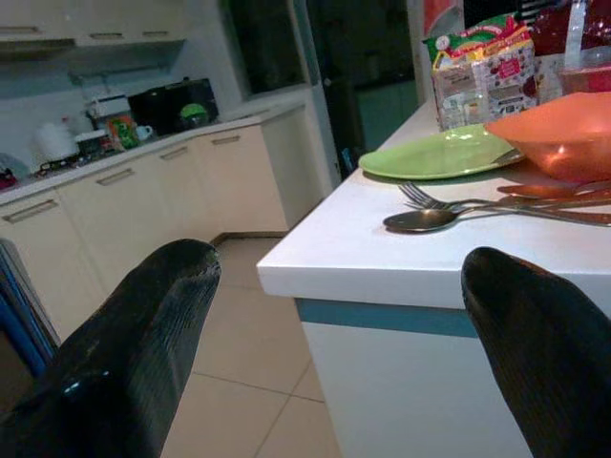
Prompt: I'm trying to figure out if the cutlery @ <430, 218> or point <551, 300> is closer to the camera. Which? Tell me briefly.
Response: Point <551, 300> is nearer the lens.

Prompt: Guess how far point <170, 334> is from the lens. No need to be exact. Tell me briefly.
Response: I'd estimate 7 centimeters.

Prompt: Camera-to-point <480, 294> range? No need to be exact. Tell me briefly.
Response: Around 9 centimeters.

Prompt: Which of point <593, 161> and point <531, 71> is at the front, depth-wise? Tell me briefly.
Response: Point <593, 161> is closer.

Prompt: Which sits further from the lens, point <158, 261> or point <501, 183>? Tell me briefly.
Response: It would be point <501, 183>.

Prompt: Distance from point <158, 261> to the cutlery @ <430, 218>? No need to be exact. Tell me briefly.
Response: Roughly 32 centimeters.

